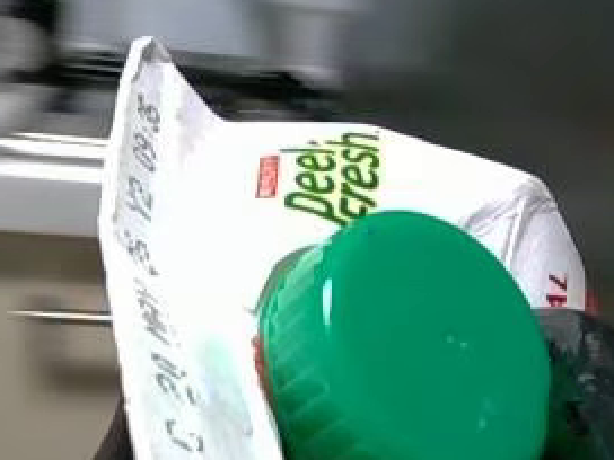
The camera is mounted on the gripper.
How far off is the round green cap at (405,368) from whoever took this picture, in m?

About 0.074m

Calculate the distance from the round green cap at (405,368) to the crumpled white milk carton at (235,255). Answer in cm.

About 2.9cm

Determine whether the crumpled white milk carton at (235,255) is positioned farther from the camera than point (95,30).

No

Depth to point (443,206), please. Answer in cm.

About 11.7cm

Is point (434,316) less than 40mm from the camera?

No

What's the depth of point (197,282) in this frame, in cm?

About 8.6cm

